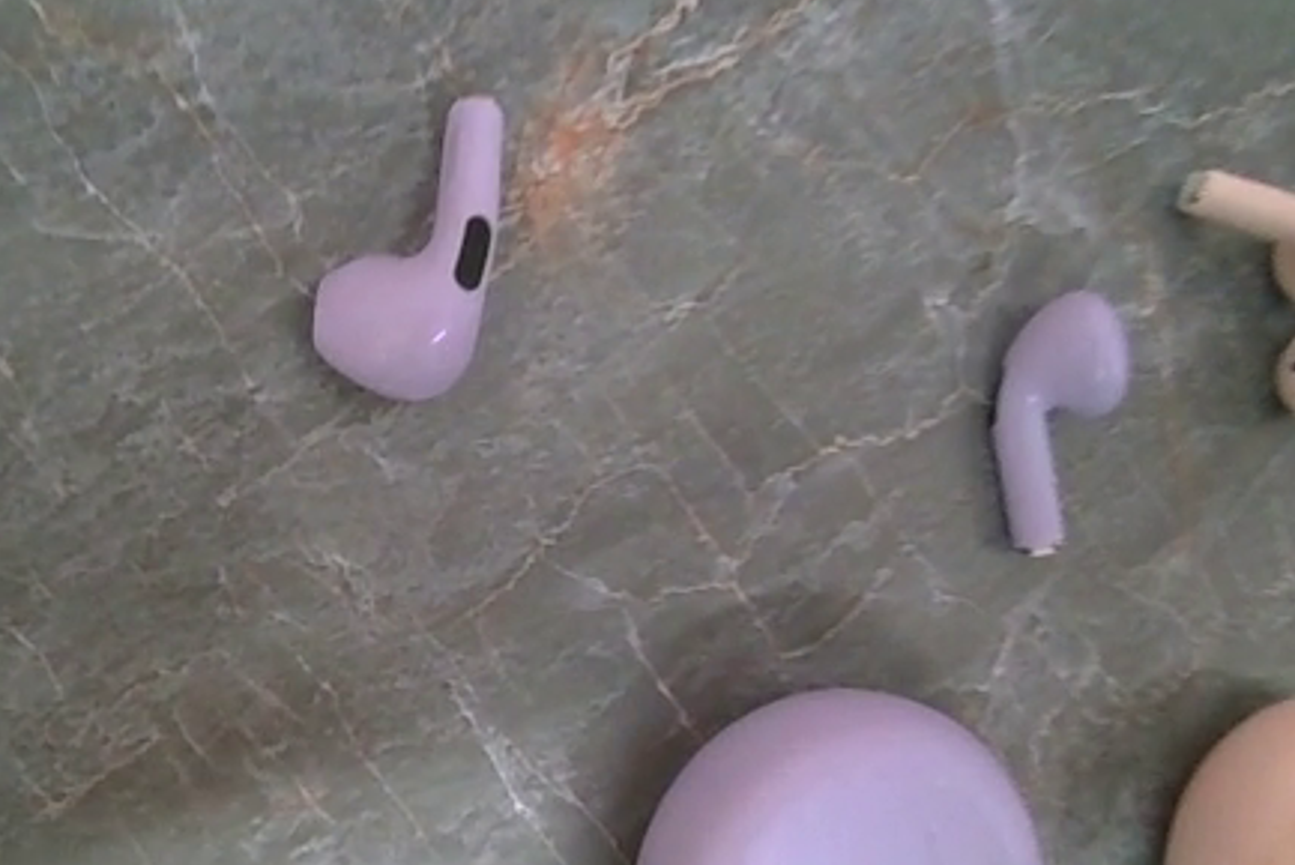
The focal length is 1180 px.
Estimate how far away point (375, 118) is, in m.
0.12
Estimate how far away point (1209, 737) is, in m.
0.17
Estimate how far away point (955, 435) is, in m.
0.15
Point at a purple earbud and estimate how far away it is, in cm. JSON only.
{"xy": [1066, 363], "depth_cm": 14.2}
